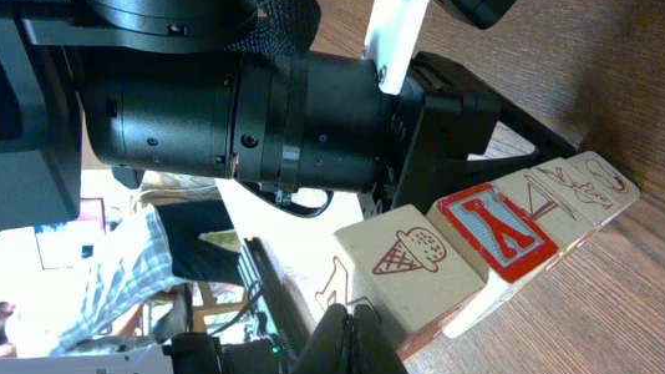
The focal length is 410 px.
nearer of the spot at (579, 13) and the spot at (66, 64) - the spot at (66, 64)
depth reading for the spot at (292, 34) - 0.122 metres
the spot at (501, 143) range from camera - 0.234 metres
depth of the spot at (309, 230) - 0.464 metres
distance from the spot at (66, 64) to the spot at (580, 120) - 0.217 metres
